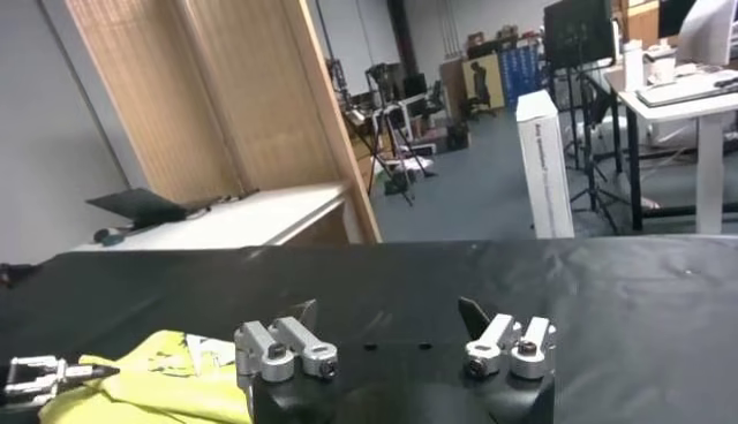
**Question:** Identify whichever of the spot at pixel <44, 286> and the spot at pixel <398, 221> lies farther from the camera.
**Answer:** It's the spot at pixel <398, 221>.

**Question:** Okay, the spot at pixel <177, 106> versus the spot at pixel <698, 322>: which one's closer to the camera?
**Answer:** the spot at pixel <698, 322>

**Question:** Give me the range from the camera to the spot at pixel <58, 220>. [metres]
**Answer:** I'd estimate 2.94 m.

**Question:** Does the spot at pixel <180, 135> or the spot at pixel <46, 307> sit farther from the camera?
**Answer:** The spot at pixel <180, 135>, it's more distant.

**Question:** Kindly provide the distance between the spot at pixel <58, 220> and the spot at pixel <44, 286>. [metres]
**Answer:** Roughly 2.19 m in a straight line.

